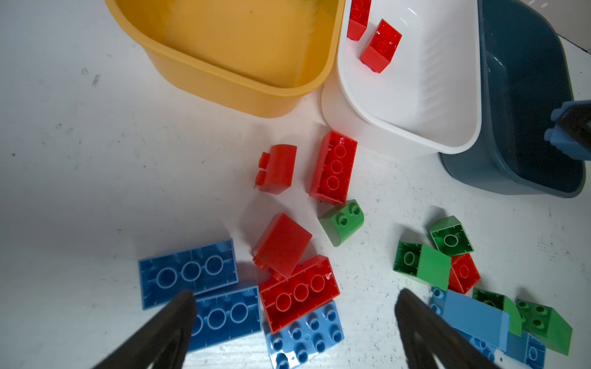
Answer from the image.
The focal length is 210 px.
Operator: When the yellow container at (247, 54) is moved to the green brick at (419, 262), does it go right or left in the photo?
Robot: right
Operator: Is the green brick at (419, 262) under 4.8 centimeters across?
Robot: yes
Operator: To put the blue brick at (200, 269) where the green brick at (419, 262) is, should it go right or left in the photo?
Robot: right
Operator: Left or right: which way does the white tub at (409, 109) travel to reach the yellow container at (247, 54) in this shot?
Robot: left
